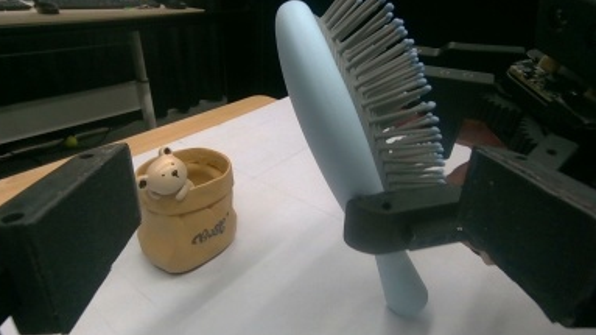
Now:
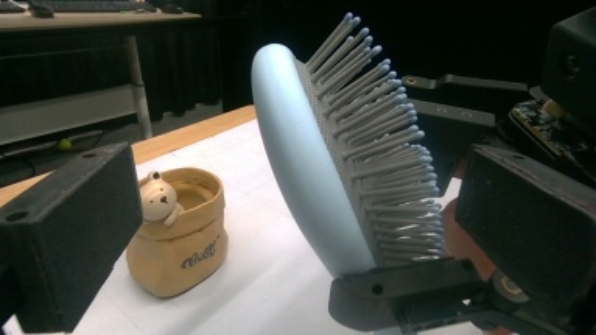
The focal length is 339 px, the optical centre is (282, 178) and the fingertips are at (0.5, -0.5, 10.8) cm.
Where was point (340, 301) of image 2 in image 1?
[353, 222]
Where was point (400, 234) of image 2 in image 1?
[407, 168]
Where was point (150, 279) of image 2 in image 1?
[161, 255]
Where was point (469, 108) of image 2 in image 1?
[470, 69]
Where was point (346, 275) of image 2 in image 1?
[359, 196]
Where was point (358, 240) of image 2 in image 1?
[371, 172]
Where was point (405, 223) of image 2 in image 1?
[411, 162]
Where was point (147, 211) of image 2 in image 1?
[158, 184]
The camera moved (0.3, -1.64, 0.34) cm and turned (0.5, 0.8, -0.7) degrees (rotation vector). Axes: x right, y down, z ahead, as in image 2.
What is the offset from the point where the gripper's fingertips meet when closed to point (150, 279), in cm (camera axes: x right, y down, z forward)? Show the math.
In image 1: (161, 255)
Lens distortion: small
Without the rotation = (161, 255) rotated by (-0.5, -0.8, 0.7) degrees = (154, 257)
Parallax in y = 257 - 279 = -22 px
Pixels from centre = 257 - 178 = 79 px
Depth = (focal length * move down - pixels from centre * move ahead) / parallax = (339 * (-1.64) - 79 * 0.34) / (-22) = (-555.96 - 26.86) / (-22) = -582.82 / (-22) = 26.5 cm
Right of the camera = (x - centre x) * depth / focal length = (150 - 282) * 26.5 / 339 = -10.3 cm
Down from the camera = (y - centre y) * depth / focal length = (279 - 178) * 26.5 / 339 = 7.9 cm
From the fingertips = (right, down, depth) - fingertips = (-10.3, 7.9, 26.5) - (0.5, -0.5, 10.8) = (-10.8, 8.4, 15.7) cm
Between the fingers? no
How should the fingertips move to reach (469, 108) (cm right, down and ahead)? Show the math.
In image 1: (470, 69)
Lens distortion: small
Without the rotation = (470, 69) rotated by (-0.5, -0.8, 0.7) degrees = (465, 75)
Parallax in y = 75 - 108 = -33 px
Pixels from centre = 75 - 178 = -103 px
Depth = (focal length * move down - pixels from centre * move ahead) / parallax = (339 * (-1.64) - (-103) * 0.34) / (-33) = (-555.96 - (-35.02)) / (-33) = -520.94 / (-33) = 15.8 cm
Right of the camera = (x - centre x) * depth / focal length = (469 - 282) * 15.8 / 339 = 8.7 cm
Down from the camera = (y - centre y) * depth / focal length = (108 - 178) * 15.8 / 339 = -3.3 cm
From the fingertips = (right, down, depth) - fingertips = (8.7, -3.3, 15.8) - (0.5, -0.5, 10.8) = (8.2, -2.8, 5.0) cm
Between the fingers? no
